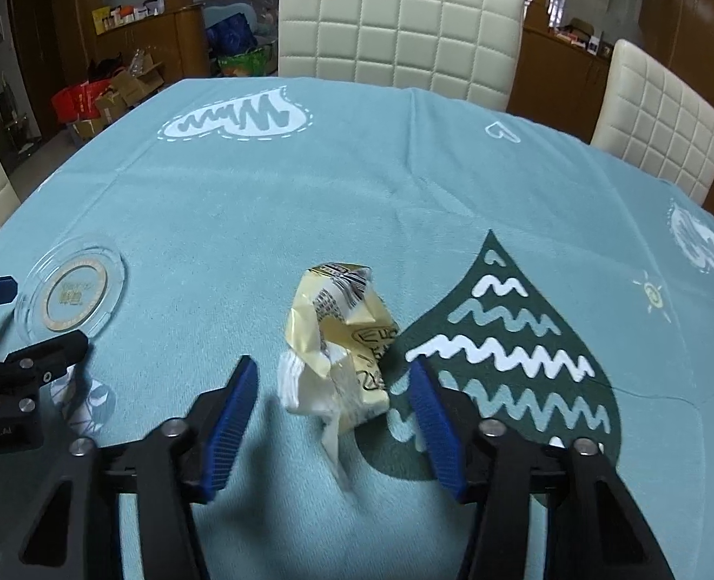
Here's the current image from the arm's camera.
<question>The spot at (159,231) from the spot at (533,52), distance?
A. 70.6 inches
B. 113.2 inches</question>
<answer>A. 70.6 inches</answer>
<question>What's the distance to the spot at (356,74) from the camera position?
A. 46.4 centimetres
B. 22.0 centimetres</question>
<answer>A. 46.4 centimetres</answer>
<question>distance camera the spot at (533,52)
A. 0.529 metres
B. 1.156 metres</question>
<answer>B. 1.156 metres</answer>
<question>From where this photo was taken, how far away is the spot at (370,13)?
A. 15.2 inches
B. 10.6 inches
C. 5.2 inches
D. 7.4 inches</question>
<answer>A. 15.2 inches</answer>
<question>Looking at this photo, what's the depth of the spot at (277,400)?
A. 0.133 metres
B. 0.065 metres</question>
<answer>A. 0.133 metres</answer>
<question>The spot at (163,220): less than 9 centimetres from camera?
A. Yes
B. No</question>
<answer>B. No</answer>
